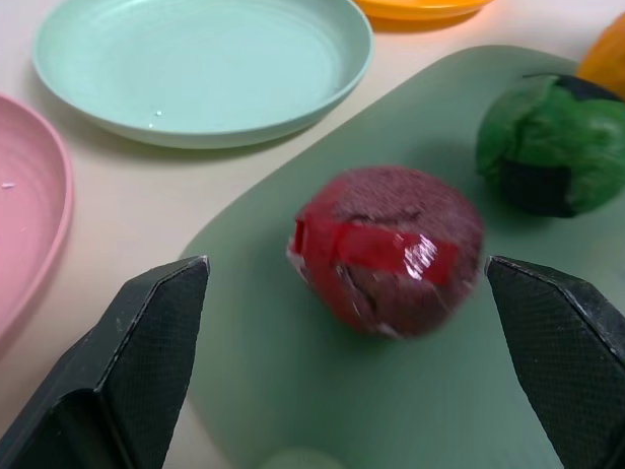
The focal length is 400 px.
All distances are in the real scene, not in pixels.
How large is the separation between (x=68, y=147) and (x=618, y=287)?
25.9 cm

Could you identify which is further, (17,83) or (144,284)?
(17,83)

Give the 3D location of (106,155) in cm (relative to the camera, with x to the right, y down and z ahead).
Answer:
(-10.2, -3.9, 19.6)

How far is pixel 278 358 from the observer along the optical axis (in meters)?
0.14

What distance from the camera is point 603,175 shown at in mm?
147

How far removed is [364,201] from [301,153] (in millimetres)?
90

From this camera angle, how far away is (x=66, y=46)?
0.23 metres

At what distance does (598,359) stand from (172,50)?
271 mm

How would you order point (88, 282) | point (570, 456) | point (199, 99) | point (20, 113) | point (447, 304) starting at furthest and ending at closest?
point (199, 99) > point (20, 113) > point (88, 282) > point (447, 304) > point (570, 456)

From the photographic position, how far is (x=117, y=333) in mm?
63

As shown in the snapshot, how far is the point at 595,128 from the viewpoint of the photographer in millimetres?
143

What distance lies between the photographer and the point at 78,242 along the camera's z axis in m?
0.16

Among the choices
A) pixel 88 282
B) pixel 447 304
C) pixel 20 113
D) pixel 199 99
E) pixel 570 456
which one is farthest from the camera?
pixel 199 99

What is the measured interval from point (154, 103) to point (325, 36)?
0.12 meters

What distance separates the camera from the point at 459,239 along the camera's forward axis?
0.12 metres

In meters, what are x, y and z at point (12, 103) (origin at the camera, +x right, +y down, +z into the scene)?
(-0.138, -0.061, 0.181)

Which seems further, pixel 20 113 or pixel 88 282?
pixel 20 113

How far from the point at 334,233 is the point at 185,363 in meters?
0.06

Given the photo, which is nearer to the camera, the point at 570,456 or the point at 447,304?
the point at 570,456

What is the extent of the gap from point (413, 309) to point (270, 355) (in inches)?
2.12

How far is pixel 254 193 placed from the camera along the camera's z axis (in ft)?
0.61

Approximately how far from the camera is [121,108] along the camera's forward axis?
0.21 m

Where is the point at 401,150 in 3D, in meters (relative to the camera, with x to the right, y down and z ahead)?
(0.046, -0.044, 0.209)
